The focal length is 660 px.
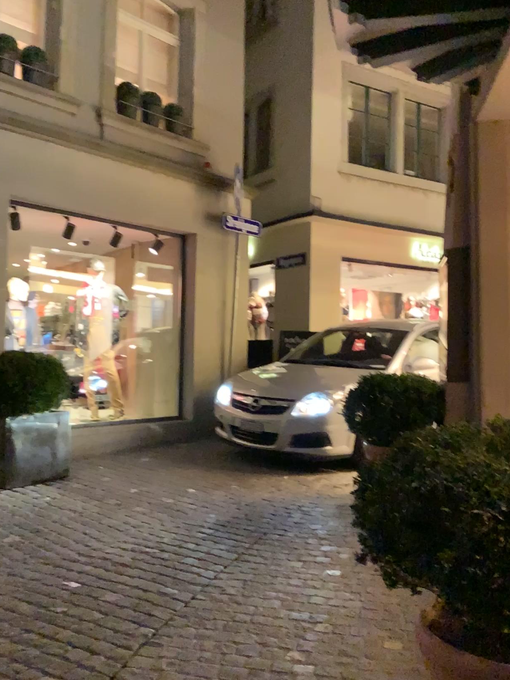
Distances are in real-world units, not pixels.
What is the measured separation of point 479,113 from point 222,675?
3792 mm

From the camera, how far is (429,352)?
16.2 feet

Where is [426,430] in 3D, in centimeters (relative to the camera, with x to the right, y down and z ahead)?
(51, 27, 197)

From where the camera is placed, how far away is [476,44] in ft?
11.8

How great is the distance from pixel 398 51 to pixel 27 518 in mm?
3855

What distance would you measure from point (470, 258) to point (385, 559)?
126 inches

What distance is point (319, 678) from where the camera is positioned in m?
2.53

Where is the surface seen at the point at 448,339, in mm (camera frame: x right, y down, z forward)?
(1368, -3, 4707)

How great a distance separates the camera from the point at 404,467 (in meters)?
2.09

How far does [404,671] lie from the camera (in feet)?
8.41

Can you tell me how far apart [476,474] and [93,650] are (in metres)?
1.86

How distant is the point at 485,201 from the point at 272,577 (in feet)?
9.65

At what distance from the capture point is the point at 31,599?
127 inches

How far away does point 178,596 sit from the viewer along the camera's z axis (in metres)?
3.30

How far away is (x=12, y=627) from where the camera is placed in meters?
2.94

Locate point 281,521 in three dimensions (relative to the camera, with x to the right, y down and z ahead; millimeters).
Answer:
(185, 1238, 4569)

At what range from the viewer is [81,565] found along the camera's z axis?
3709mm
